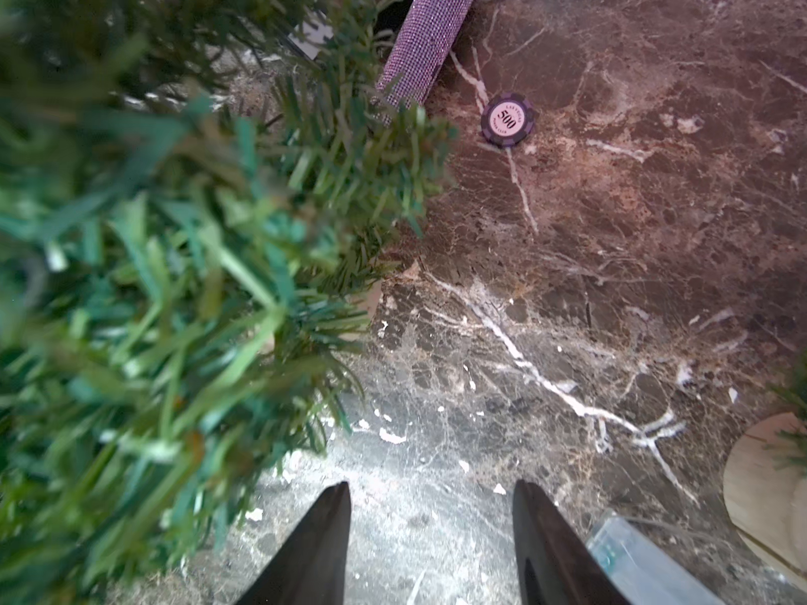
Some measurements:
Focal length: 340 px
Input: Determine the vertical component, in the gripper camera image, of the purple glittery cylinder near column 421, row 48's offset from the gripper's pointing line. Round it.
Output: Approximately 14 cm up.
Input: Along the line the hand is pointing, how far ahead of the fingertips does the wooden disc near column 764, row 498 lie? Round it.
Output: Still 6 cm.
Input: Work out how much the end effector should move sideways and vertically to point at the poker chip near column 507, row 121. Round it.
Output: That's 6 cm right and 9 cm up.
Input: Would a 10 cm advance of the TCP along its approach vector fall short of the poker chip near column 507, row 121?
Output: yes
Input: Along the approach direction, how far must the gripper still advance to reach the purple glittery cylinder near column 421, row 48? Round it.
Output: Still 25 cm.
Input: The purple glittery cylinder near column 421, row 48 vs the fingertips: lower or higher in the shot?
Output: In the shot, the purple glittery cylinder near column 421, row 48 appears higher than the fingertips.
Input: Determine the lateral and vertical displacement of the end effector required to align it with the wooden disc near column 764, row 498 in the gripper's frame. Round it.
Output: The sideways and vertical offset from the gripper's axis to the wooden disc near column 764, row 498 is 19 cm right and 8 cm down.
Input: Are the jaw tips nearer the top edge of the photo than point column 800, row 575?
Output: Yes.
